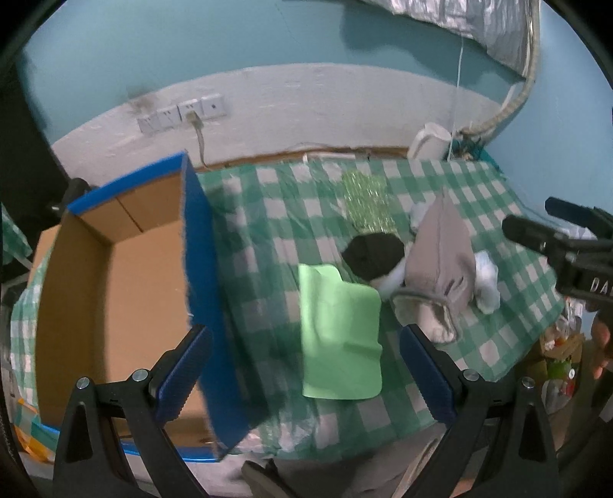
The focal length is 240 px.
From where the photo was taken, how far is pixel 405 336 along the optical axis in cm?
10.2

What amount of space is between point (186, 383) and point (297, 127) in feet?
3.002

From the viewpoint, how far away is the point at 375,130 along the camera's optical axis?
0.859 m

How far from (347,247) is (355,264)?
0.024 metres

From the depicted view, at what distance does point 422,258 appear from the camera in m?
0.232

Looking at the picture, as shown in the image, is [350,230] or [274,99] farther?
[274,99]

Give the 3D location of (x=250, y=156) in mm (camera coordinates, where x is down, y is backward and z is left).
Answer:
(-417, -886, 222)

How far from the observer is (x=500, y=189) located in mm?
391

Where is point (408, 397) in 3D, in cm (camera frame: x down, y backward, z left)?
(15.5, -20.9, -11.6)

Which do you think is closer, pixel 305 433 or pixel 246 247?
pixel 305 433

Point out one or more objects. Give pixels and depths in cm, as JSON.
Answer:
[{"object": "grey fabric pouch", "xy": [440, 264], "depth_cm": 21.8}, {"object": "flat light-green cloth", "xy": [338, 333], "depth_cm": 24.7}]

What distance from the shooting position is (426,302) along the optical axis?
197 millimetres

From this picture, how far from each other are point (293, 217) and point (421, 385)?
0.879 feet

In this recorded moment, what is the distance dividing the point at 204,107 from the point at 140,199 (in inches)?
23.26

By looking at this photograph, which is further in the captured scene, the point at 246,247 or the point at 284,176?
the point at 284,176

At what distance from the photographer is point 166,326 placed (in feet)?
0.811

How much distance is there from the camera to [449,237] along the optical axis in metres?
0.246

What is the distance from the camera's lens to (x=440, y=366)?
70 mm
